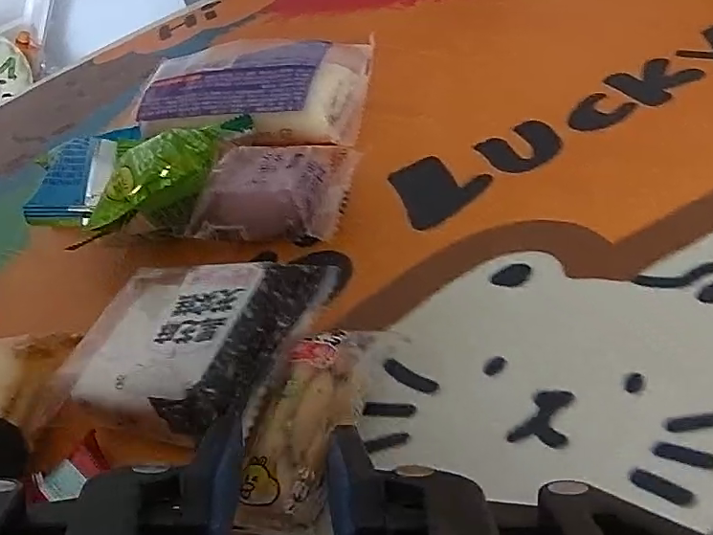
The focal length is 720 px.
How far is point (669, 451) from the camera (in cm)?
14.2
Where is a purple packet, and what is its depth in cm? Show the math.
Position in the image: (273, 195)
Edge pixels: (201, 193), (346, 193)
Apparent span = 346 - 201 = 145 px
Real span ≈ 5.1 cm
Depth = focal length × real span / apparent span = 720 × 5.1 / 145 = 25.3 cm
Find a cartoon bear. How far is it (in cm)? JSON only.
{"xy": [300, 430], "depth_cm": 14.0}
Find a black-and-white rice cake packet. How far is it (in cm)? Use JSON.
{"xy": [194, 344], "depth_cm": 16.6}
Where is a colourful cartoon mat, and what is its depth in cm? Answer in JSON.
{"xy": [598, 324], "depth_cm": 17.7}
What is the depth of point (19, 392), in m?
0.201
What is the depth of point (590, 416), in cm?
15.8
